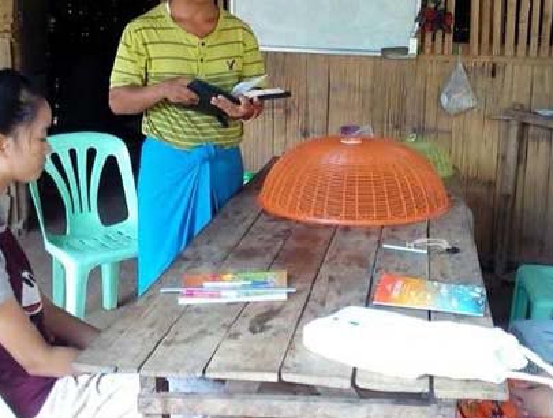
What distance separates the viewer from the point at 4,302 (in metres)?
1.64

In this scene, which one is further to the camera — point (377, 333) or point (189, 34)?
point (189, 34)

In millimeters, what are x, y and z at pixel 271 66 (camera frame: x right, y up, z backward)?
(-29, 790, -4250)

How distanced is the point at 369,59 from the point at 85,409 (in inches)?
110

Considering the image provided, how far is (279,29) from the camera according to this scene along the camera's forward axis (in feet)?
13.6

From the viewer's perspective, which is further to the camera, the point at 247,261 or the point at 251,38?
the point at 251,38

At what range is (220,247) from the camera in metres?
2.23

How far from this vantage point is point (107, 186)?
6377 mm

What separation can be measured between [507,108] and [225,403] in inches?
115

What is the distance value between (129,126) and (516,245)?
439cm

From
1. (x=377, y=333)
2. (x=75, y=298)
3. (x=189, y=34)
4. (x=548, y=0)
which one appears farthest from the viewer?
(x=548, y=0)

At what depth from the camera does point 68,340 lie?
6.96ft

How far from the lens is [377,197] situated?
93.9 inches

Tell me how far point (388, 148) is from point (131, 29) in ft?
3.09

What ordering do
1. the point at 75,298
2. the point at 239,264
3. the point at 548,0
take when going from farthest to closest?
the point at 548,0 → the point at 75,298 → the point at 239,264

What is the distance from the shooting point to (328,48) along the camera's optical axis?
13.6ft

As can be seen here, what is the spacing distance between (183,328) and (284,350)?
0.78 ft

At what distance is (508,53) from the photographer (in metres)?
3.97

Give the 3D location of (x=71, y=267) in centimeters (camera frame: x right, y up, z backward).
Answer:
(-81, -23, -313)

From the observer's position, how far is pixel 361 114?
4.22 meters

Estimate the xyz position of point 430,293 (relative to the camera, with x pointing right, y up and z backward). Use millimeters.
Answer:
(369, -200, -1841)

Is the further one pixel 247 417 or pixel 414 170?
pixel 414 170

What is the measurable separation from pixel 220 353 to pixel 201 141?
1.19 m
